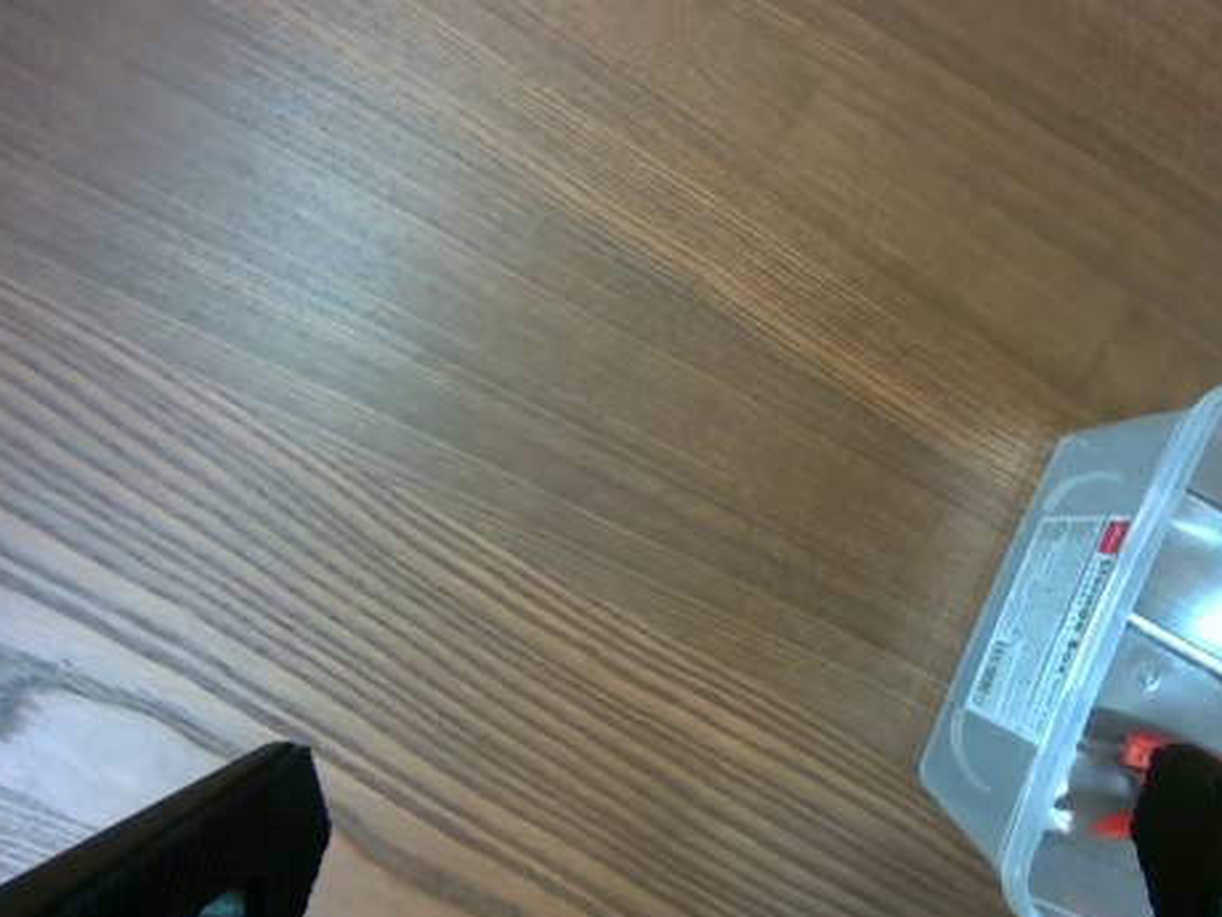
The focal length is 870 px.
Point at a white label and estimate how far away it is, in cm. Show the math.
Position in the image: (1069, 562)
Endpoints: (1001, 727), (1087, 515)
Apparent span = √((1087 - 1001)² + (727 - 515)²) = 229 px
True span ≈ 8.0 cm
Distance from the camera = focal length × true span / apparent span = 870 × 8.0 / 229 = 30.4 cm
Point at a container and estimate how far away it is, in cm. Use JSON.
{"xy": [1069, 679], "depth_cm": 26.5}
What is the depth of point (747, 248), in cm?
33.7
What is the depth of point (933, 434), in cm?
35.2
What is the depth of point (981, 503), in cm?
35.6
